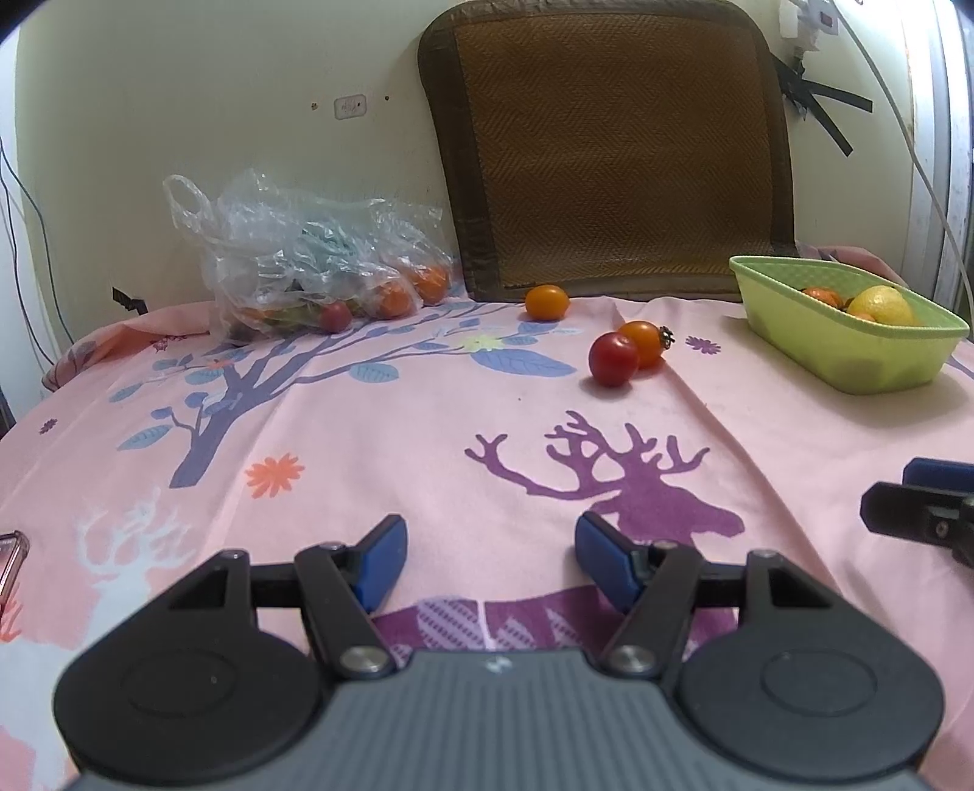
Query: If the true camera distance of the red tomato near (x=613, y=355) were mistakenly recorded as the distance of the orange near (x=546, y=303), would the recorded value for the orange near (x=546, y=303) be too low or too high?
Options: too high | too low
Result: too low
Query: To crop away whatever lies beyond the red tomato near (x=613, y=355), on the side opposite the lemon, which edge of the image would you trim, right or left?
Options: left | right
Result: left
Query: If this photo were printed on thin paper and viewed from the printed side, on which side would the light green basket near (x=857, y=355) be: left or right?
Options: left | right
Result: right
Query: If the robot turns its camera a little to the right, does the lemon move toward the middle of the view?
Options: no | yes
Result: yes
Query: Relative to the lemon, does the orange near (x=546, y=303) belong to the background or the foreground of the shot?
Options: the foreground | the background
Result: the background
